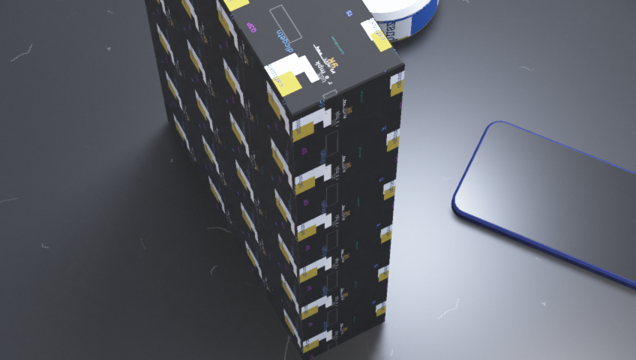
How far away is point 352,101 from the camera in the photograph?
666 mm

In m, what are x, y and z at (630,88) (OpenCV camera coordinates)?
(0.211, -0.062, 1.002)

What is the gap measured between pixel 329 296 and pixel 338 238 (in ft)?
0.232

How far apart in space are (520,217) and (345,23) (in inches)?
12.39

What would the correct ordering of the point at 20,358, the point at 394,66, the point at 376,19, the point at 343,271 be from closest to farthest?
the point at 394,66 → the point at 343,271 → the point at 20,358 → the point at 376,19

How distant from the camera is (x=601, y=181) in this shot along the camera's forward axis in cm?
95.9

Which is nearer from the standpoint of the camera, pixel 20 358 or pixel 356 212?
pixel 356 212

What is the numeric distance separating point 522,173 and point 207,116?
230mm

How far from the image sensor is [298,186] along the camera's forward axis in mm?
709

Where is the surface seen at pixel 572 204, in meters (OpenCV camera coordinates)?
(0.163, 0.016, 0.952)

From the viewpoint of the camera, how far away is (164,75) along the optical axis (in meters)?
0.922

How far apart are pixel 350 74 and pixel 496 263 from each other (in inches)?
12.45

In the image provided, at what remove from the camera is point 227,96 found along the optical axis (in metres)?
0.764

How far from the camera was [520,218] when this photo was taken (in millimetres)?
947

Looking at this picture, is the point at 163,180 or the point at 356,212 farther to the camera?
the point at 163,180

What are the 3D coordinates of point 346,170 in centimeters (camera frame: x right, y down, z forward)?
(1.4, -0.5, 72.0)

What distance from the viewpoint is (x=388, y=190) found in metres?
0.763

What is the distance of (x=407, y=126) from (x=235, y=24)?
13.08 inches

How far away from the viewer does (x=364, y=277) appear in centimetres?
84.5

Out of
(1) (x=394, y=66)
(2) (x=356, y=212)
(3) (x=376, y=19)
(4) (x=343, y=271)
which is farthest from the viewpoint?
(3) (x=376, y=19)

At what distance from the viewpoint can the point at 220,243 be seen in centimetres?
95.0

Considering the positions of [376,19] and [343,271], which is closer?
[343,271]

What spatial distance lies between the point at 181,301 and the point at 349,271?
5.85 inches
